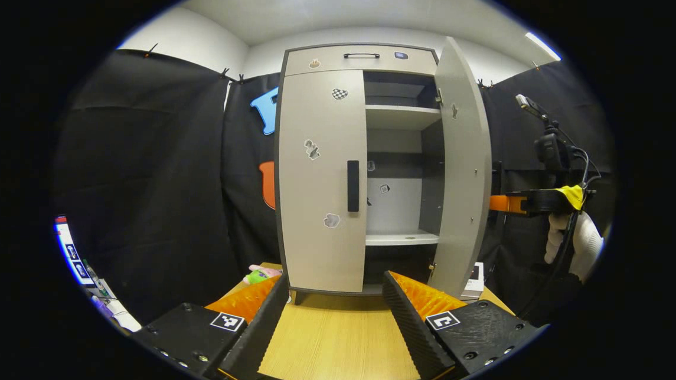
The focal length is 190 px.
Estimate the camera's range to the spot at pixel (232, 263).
0.948 metres.

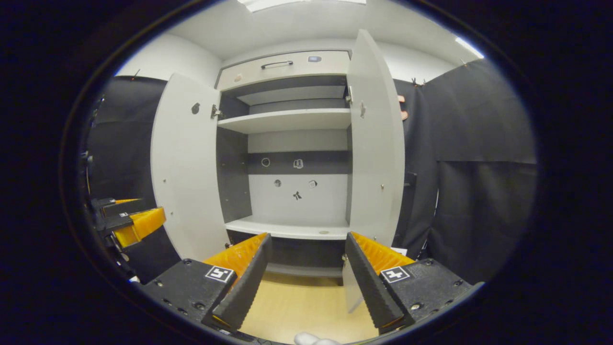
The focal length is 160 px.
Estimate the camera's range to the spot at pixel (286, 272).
0.542 metres.

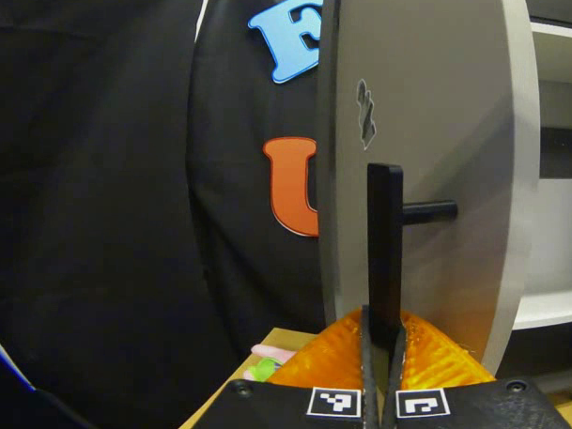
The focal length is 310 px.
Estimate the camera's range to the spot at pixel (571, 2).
0.100 metres.

